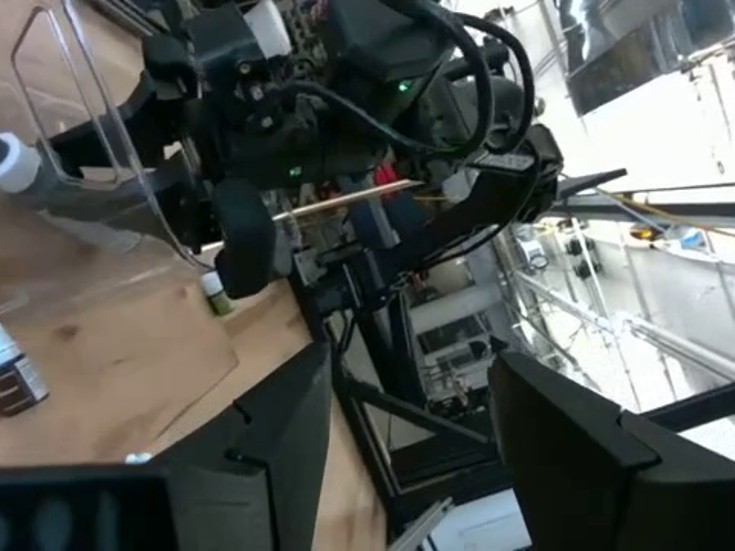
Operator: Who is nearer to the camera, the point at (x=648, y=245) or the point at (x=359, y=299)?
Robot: the point at (x=359, y=299)
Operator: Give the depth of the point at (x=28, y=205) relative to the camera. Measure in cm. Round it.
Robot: 25 cm
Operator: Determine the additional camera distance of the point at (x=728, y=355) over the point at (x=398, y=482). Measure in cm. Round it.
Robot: 284 cm
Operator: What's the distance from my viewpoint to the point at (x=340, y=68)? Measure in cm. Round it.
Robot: 26 cm
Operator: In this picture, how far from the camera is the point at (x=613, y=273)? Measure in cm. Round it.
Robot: 456 cm
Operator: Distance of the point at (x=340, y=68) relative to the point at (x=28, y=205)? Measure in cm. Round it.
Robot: 18 cm
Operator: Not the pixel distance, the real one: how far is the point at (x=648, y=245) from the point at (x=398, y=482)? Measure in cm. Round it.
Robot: 427 cm
